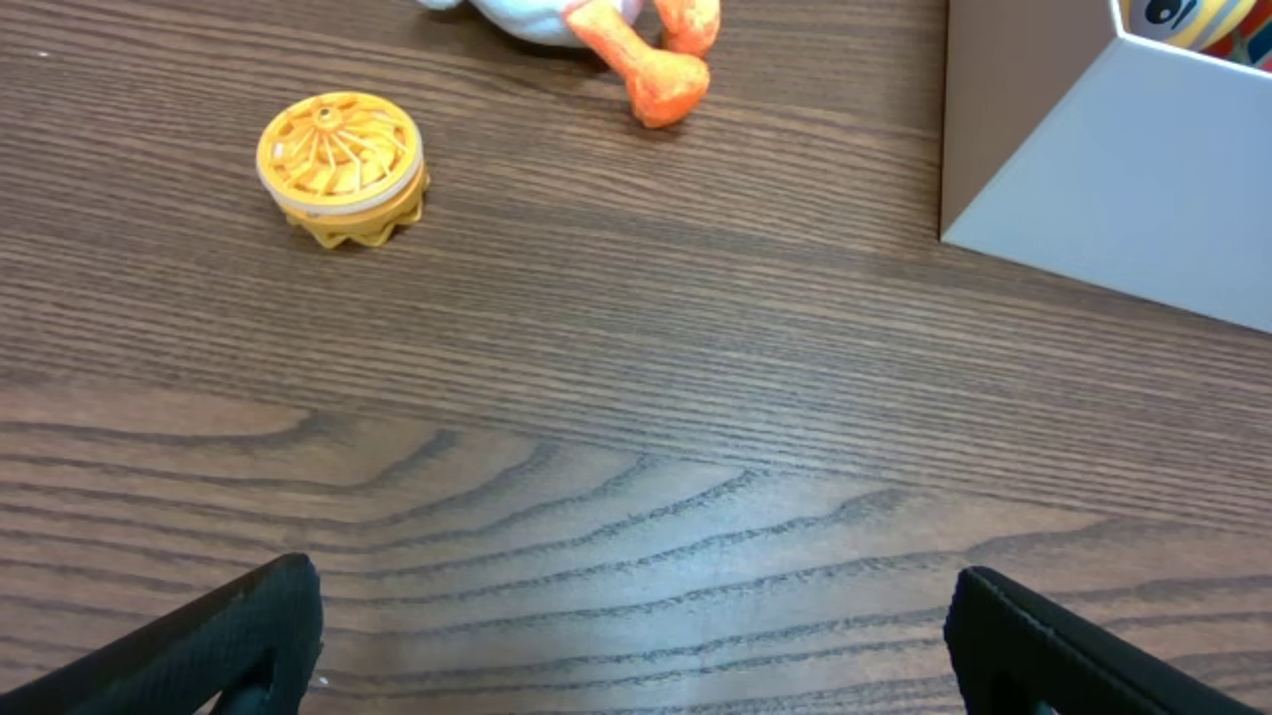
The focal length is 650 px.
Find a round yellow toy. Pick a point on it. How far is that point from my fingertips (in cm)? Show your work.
Where the fingertips would meet: pixel (632, 588), depth ≈ 9.5 cm
Round yellow toy: pixel (342, 169), depth ≈ 20.2 cm
Forward = object depth - fingertip depth = 20.2 - 9.5 = 10.7 cm
Right of the fingertips ≈ -9.2 cm
Down from the fingertips ≈ -9.3 cm
Distance = sqrt(forward^2 + right^2 + down^2) = sqrt(10.7^2 + (-9.2)^2 + (-9.3)^2) = 16.9 cm
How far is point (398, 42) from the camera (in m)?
0.265
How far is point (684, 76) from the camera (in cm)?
23.8
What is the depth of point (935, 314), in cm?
23.5
